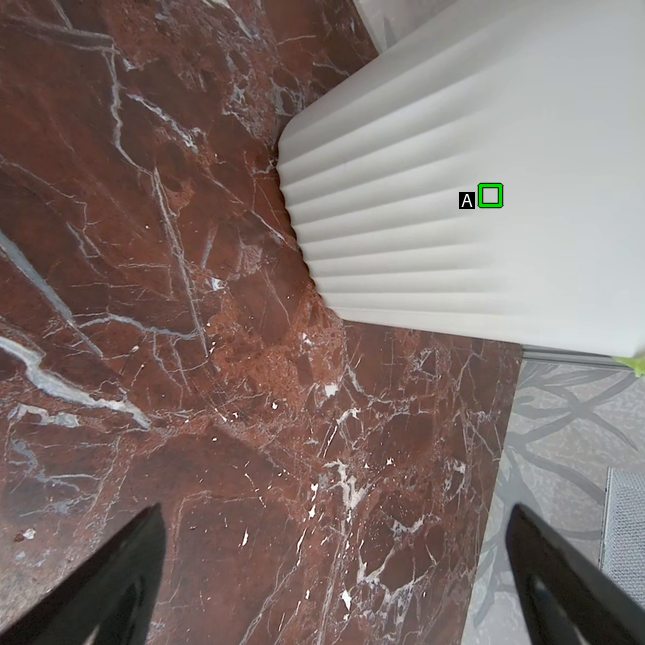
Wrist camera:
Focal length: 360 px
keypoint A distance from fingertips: 19 centimeters
